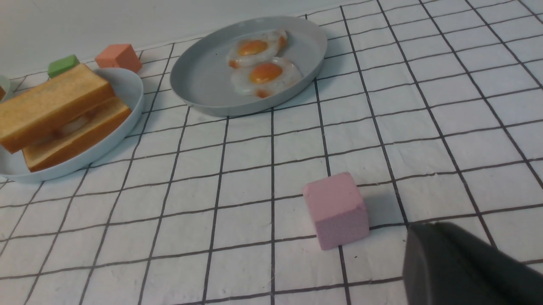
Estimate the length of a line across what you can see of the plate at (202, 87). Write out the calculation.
Real size ~ 18.3 cm
Opposite edges: (174, 91), (327, 41)
Size in the image = sqrt((327 - 174)**2 + (91 - 41)**2) = 161 px
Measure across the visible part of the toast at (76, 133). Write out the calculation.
Real size ~ 3.5 cm
Opposite edges: (70, 122), (86, 150)
Size in the image = sqrt((86 - 70)**2 + (150 - 122)**2) = 32 px
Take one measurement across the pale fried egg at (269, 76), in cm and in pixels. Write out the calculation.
Real size ~ 7.4 cm
Opposite edges: (234, 88), (297, 68)
Size in the image = sqrt((297 - 234)**2 + (88 - 68)**2) = 66 px
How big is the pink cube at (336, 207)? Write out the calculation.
Real size ~ 4.7 cm
Opposite edges: (327, 177), (348, 242)
Size in the image = sqrt((348 - 327)**2 + (242 - 177)**2) = 68 px
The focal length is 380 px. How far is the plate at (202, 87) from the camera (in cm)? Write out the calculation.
Distance = focal length * real size / size in the image = 380 * 18.3 / 161 = 43.2 cm
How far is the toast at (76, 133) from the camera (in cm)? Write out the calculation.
Distance = focal length * real size / size in the image = 380 * 3.5 / 32 = 41.6 cm
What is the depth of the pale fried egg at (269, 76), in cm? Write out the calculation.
Distance = focal length * real size / size in the image = 380 * 7.4 / 66 = 42.6 cm
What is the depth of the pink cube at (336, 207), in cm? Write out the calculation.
Distance = focal length * real size / size in the image = 380 * 4.7 / 68 = 26.3 cm
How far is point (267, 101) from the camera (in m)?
0.387
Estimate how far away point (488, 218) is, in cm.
26.2
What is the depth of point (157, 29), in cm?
56.2
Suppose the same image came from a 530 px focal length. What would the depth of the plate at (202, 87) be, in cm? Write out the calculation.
Distance = focal length * real size / size in the image = 530 * 18.3 / 161 = 60.2 cm
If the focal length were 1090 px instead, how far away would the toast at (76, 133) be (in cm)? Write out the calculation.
Distance = focal length * real size / size in the image = 1090 * 3.5 / 32 = 119.2 cm
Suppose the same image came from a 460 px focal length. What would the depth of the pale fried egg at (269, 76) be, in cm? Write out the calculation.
Distance = focal length * real size / size in the image = 460 * 7.4 / 66 = 51.6 cm
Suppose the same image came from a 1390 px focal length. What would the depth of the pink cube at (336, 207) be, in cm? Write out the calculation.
Distance = focal length * real size / size in the image = 1390 * 4.7 / 68 = 96.1 cm
